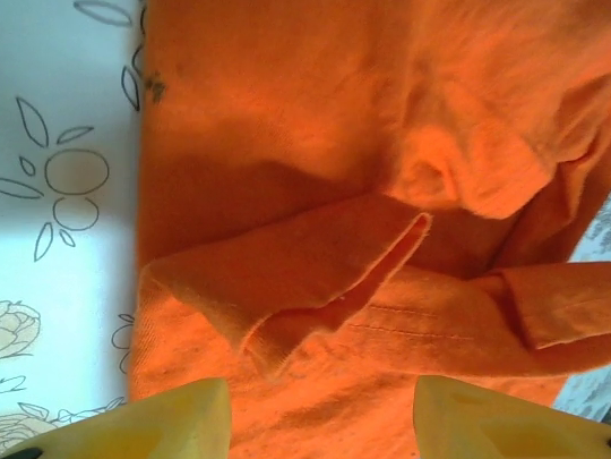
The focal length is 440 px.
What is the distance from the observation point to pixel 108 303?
0.385 feet

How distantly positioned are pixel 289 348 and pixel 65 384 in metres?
0.071

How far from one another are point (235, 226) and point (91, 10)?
5.8 cm

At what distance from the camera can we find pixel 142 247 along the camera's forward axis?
11.2 centimetres

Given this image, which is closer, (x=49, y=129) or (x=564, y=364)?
(x=49, y=129)

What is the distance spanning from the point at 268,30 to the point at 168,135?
1.30 inches

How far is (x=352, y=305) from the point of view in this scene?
0.109 metres

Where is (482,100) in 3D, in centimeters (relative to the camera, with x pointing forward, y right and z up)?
(13.8, 5.6, 4.1)

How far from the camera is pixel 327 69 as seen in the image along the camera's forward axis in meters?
0.111

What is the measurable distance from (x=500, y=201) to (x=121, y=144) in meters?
0.131

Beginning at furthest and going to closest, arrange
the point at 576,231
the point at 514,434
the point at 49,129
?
1. the point at 576,231
2. the point at 49,129
3. the point at 514,434

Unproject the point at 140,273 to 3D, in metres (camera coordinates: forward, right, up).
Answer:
(0.104, -0.039, -0.010)

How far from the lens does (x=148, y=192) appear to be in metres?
0.106

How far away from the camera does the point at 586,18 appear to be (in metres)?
0.137

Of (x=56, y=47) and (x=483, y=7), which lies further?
(x=483, y=7)

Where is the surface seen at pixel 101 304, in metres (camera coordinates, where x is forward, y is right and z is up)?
(0.116, -0.054, -0.020)

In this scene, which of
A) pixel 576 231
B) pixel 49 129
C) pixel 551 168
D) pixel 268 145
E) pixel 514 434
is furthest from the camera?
pixel 576 231

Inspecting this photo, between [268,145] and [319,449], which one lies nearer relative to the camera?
[268,145]

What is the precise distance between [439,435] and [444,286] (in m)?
0.097

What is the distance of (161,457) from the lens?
62 millimetres

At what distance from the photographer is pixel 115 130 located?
99mm

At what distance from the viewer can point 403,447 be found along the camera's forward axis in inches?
8.94

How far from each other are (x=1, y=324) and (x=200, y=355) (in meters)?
0.049
